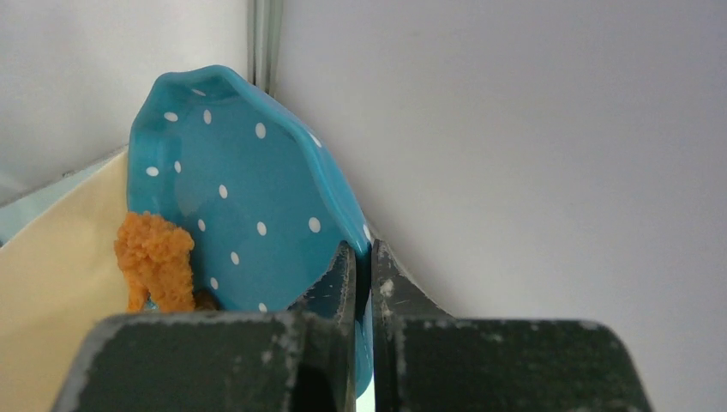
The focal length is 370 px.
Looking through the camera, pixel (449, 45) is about 29 cm away.
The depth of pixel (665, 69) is 20 cm.
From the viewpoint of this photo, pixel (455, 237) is 43 cm away.
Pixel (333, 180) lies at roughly 14 cm from the camera.
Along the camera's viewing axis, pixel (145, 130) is 21 cm out.
